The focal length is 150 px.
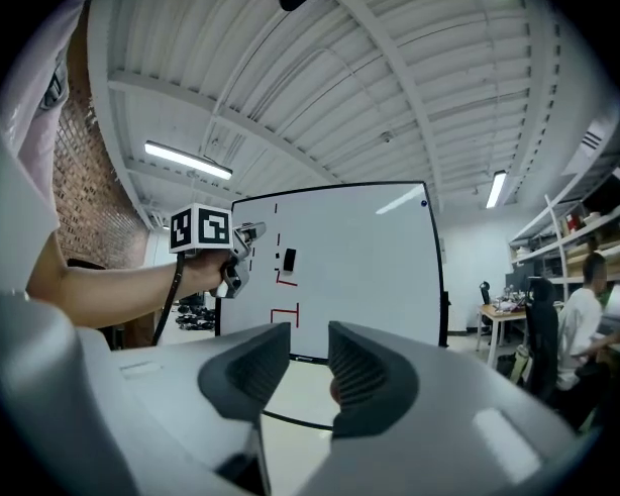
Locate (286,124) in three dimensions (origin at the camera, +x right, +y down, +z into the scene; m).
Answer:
(-0.285, -1.489, 1.536)

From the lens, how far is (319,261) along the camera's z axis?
2.417 ft

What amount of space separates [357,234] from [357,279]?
0.695ft

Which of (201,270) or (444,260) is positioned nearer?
(201,270)

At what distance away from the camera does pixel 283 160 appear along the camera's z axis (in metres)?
2.15

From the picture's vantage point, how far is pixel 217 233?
20.4 centimetres

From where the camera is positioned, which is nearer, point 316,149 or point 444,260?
point 316,149

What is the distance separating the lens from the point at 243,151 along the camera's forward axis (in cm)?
191.5

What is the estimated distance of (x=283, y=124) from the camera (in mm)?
1537

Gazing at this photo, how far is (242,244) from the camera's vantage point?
0.26m

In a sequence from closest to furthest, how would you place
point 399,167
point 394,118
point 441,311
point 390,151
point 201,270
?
point 201,270, point 441,311, point 394,118, point 390,151, point 399,167

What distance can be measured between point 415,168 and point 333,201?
7.638ft

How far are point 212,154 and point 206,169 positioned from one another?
0.54 m

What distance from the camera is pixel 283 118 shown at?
4.793ft

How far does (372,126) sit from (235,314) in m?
2.31

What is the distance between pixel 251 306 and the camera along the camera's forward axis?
2.548 feet

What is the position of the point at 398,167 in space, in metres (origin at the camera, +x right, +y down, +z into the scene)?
(1.444, -1.320, 2.122)

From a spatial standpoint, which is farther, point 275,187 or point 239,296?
point 275,187

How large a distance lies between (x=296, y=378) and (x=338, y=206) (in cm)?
88.6

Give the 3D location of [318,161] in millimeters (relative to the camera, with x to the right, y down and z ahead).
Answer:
(134, -1347, 2174)

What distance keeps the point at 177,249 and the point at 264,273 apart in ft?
2.11

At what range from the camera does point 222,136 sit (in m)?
1.62

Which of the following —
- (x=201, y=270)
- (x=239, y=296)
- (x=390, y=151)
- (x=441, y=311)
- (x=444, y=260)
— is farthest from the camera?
(x=444, y=260)
